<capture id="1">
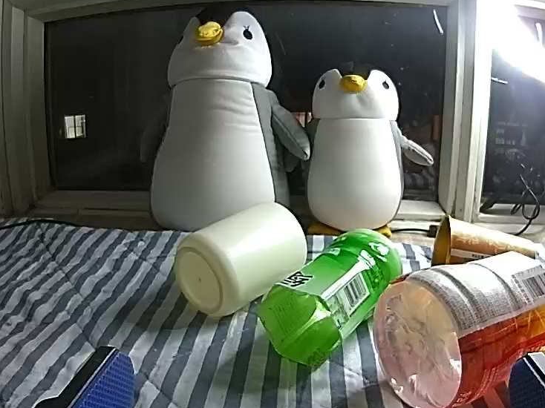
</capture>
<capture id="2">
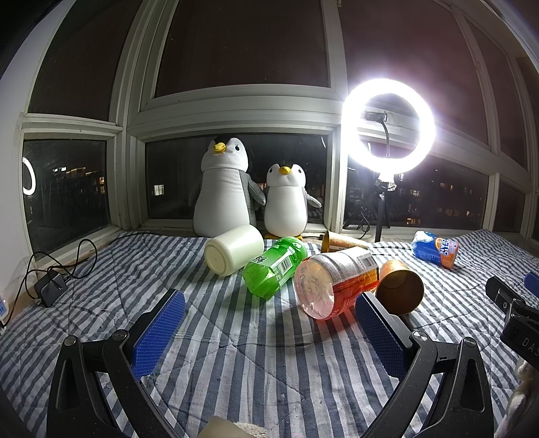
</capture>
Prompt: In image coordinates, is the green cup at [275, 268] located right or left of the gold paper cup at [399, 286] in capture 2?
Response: Left

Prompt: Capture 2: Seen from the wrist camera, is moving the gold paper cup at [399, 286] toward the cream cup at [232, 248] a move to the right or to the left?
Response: Left

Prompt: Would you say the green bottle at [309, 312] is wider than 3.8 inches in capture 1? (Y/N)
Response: N

